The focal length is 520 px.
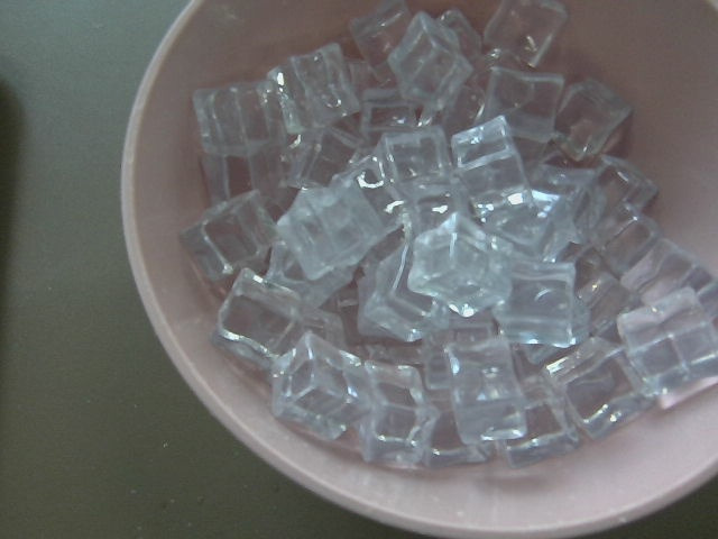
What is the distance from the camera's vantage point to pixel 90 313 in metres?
0.228

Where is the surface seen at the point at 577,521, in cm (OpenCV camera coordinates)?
(5.6, 6.4, 13.4)

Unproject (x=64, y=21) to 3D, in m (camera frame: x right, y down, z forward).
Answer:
(-0.156, -0.133, 0.275)

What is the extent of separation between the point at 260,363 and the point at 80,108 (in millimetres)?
177

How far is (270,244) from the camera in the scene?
0.192 m

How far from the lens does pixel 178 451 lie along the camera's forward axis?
0.212 m

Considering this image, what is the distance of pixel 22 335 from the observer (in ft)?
0.736

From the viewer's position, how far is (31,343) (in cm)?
22.4

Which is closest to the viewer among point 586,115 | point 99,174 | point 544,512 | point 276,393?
point 544,512

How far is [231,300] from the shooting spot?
0.178m

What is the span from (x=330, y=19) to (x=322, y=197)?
0.073m

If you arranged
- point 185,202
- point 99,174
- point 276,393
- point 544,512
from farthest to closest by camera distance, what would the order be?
point 99,174 > point 185,202 > point 276,393 > point 544,512

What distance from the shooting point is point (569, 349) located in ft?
0.612

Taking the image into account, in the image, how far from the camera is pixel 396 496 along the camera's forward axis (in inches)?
5.55

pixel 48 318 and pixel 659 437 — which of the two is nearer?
pixel 659 437

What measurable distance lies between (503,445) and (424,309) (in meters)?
0.052

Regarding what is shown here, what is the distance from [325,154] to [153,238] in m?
0.072

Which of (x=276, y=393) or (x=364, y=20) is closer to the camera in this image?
(x=276, y=393)

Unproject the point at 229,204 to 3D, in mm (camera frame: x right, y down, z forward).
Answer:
(-47, -25, 189)

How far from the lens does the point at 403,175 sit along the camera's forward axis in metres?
0.197

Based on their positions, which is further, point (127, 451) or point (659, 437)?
point (127, 451)

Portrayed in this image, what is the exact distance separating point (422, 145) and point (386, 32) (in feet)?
0.163
